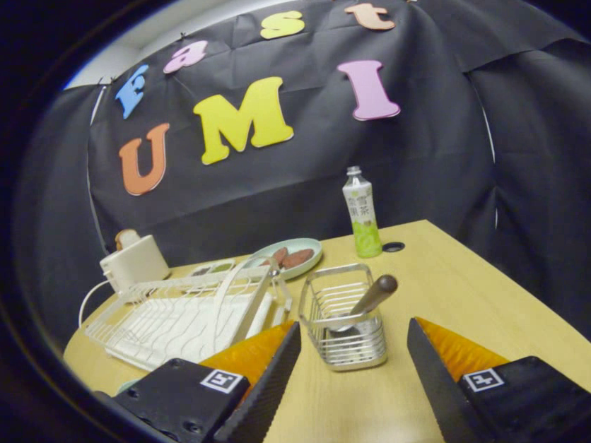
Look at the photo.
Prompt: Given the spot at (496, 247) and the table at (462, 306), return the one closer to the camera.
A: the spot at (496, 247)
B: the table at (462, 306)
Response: B

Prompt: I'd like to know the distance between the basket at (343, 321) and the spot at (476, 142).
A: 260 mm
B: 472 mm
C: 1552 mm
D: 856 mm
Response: D

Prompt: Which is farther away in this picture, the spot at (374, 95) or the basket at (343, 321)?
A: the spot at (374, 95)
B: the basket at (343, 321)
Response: A

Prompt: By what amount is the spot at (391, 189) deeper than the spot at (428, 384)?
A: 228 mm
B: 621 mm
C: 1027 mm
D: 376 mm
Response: B

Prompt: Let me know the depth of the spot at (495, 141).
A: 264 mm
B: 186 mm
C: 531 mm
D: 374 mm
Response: C

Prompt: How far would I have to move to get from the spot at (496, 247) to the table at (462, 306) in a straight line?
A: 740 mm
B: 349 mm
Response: A

